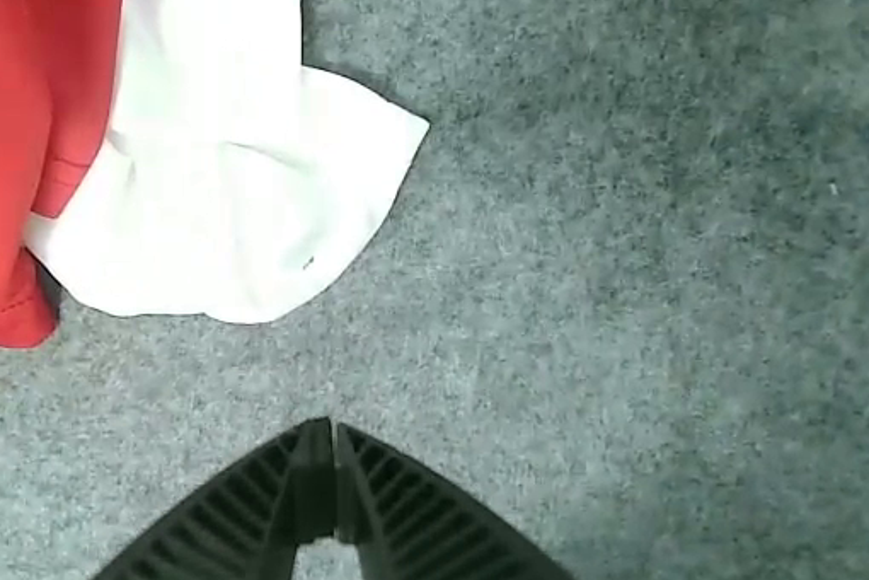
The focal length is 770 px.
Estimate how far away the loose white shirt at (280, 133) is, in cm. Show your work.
Physical span ≈ 7.7 cm
Opposite edges: (118, 76), (404, 177)
Span in pixels = √((404 - 118)² + (177 - 76)²) = 303 px
Distance from the camera = focal length × physical span / span in pixels = 770 × 7.7 / 303 = 19.6 cm
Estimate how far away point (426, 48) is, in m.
0.21
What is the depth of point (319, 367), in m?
0.23
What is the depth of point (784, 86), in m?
0.21
